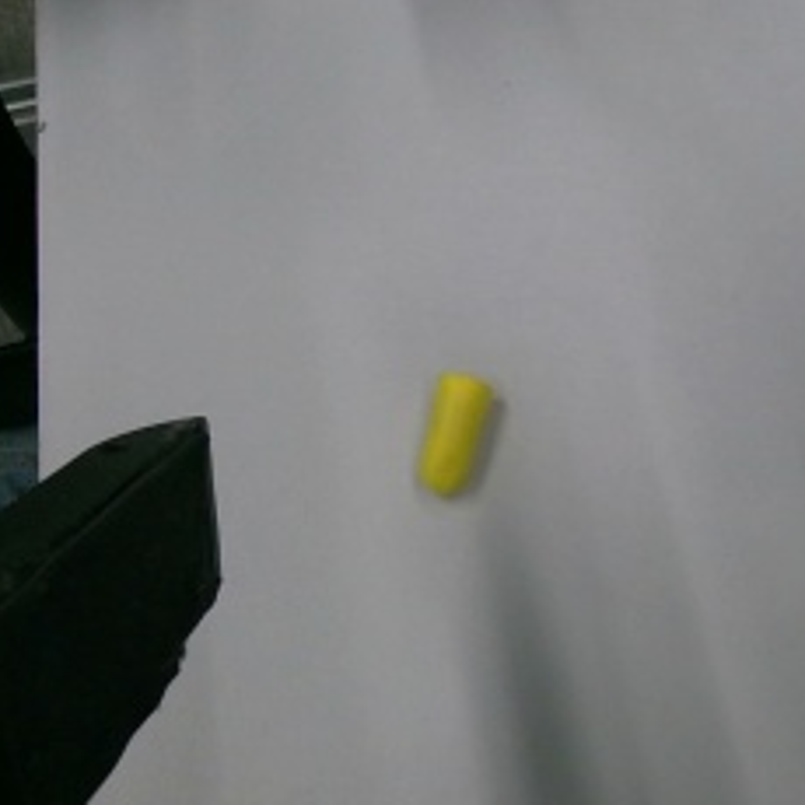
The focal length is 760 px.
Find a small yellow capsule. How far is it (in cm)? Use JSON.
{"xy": [463, 393], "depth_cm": 16.1}
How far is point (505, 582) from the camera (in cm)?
15.8
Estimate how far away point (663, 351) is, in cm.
17.4
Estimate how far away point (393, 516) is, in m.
0.165
